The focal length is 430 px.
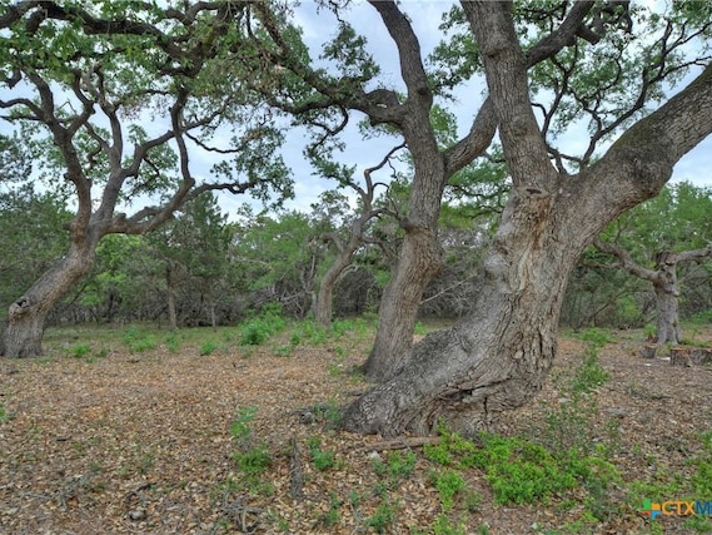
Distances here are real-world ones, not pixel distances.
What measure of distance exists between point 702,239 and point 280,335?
13983 millimetres

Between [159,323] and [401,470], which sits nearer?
[401,470]

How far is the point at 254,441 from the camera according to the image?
3.71 m

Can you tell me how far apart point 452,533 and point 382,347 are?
12.6 ft

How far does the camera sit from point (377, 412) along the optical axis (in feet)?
12.2

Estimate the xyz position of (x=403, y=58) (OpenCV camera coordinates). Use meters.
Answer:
(0.64, -2.83, 5.87)

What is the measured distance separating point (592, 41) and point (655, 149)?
3420mm

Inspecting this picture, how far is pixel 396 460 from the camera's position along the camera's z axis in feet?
10.6

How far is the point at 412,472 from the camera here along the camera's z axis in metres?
3.16

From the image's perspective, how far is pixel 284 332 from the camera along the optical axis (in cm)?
1279

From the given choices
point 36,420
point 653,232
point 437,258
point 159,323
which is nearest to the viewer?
point 36,420

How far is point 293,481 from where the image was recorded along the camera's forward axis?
303 cm

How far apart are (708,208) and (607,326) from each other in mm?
8079

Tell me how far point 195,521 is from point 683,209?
17.5 m

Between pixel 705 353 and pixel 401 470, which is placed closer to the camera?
pixel 401 470

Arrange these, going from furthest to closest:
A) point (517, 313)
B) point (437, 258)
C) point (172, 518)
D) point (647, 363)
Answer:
point (647, 363) > point (437, 258) > point (517, 313) > point (172, 518)

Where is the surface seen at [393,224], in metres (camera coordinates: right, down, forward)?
(1.37, -1.56, 15.88)

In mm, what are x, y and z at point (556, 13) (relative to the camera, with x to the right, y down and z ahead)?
(3243, -4118, 7085)

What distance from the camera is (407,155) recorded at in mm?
10198

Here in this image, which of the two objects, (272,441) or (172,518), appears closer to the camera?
(172,518)

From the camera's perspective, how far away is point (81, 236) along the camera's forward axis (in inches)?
352

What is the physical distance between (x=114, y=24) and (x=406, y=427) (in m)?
5.08

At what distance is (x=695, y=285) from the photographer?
2322 centimetres
